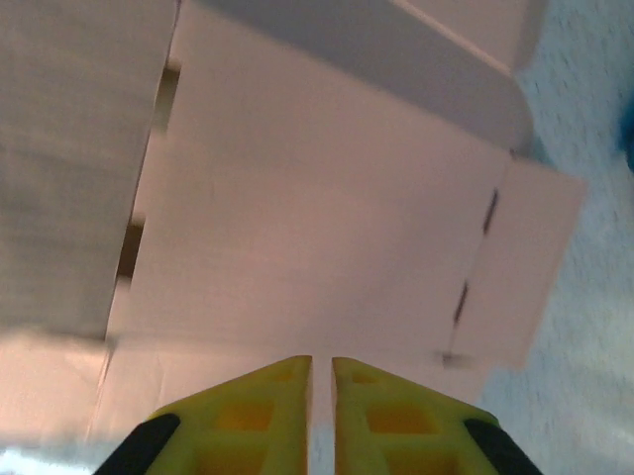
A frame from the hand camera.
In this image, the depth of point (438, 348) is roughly 18.4 centimetres.
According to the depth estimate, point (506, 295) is 18.7 centimetres from the camera.
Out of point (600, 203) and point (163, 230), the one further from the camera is point (600, 203).
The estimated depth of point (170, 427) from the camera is 6.0 centimetres.
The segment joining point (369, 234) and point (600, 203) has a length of 20.3 centimetres.
